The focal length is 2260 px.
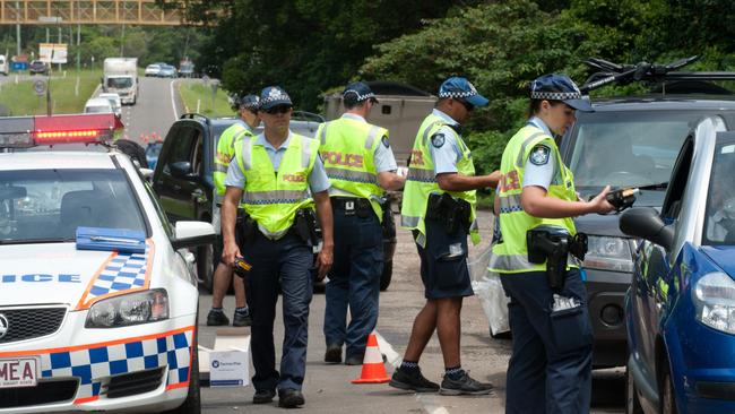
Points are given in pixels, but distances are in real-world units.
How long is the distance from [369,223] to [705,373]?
7.13 metres

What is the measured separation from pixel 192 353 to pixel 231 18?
219ft

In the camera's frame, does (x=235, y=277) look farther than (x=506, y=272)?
Yes

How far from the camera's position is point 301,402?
12.9 meters

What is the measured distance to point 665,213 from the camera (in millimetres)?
10873

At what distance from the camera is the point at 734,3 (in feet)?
108

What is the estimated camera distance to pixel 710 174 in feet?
32.2

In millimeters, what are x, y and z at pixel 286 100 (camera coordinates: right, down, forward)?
(-467, -617, 13056)

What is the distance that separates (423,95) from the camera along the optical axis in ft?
156

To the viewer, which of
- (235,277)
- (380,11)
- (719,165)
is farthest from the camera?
(380,11)

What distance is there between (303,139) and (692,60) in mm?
5084

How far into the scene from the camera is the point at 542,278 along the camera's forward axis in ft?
32.6

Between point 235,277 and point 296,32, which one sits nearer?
point 235,277

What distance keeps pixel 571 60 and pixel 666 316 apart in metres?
31.6

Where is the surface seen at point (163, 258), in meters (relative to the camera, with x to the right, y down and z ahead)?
(-1.05, 0.26, 11.63)

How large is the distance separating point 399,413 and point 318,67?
5415 centimetres

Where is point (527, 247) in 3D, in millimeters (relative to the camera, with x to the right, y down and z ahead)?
(706, 177, 9980)

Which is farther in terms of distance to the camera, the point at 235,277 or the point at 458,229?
the point at 235,277

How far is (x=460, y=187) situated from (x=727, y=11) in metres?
21.2

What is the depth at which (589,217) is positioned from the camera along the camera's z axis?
13.0 meters

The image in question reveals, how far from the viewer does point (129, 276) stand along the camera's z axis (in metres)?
11.0

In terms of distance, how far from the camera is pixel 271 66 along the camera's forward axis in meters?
73.5

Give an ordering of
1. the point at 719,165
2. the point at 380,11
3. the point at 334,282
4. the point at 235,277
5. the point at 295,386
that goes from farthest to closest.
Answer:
the point at 380,11 → the point at 235,277 → the point at 334,282 → the point at 295,386 → the point at 719,165
